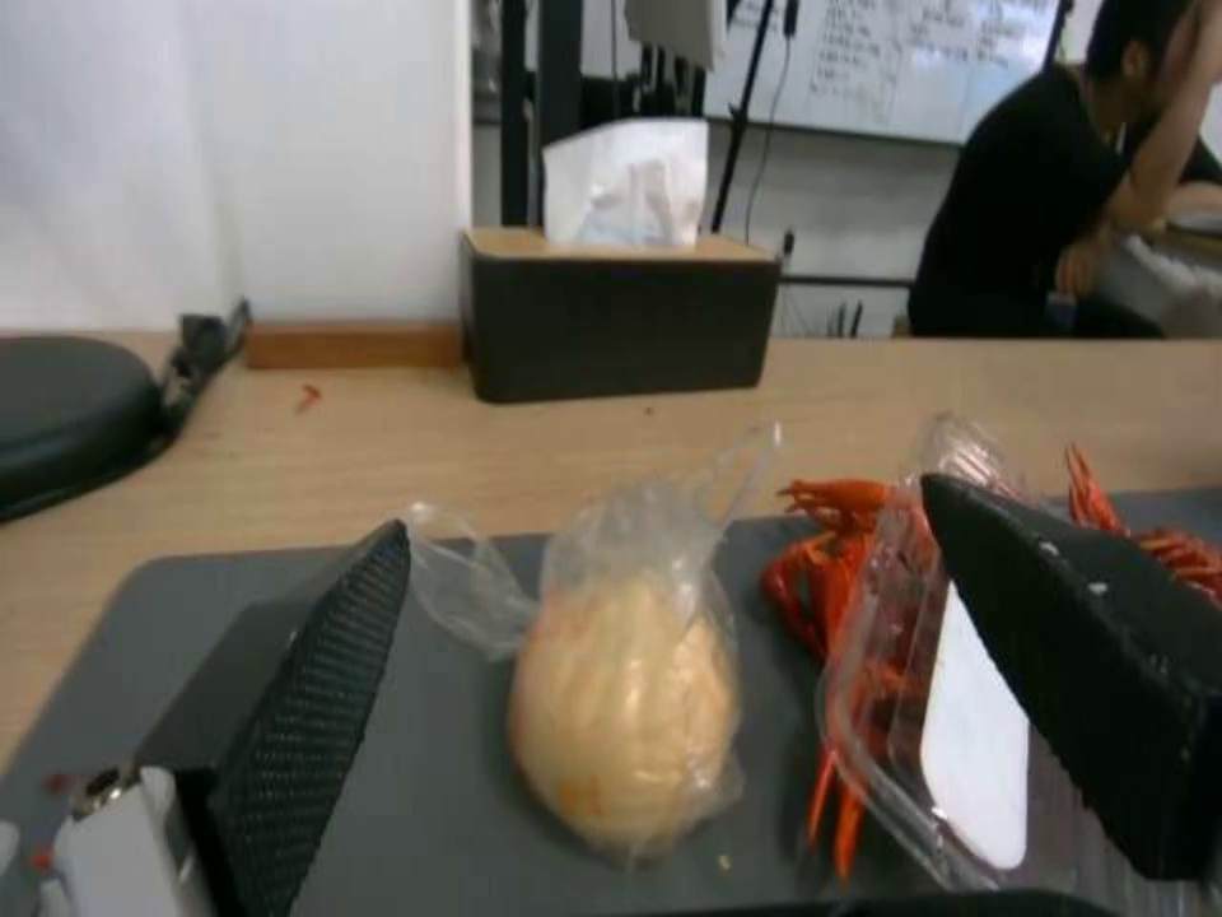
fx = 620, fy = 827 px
Is the bun more than 0.04 m in width? Reply YES or NO.
=> YES.
Is it the bun or the small wood block that's farther from the camera? Use a full sentence.
=> In this photo, of the bun and the small wood block, the more distant one is the small wood block.
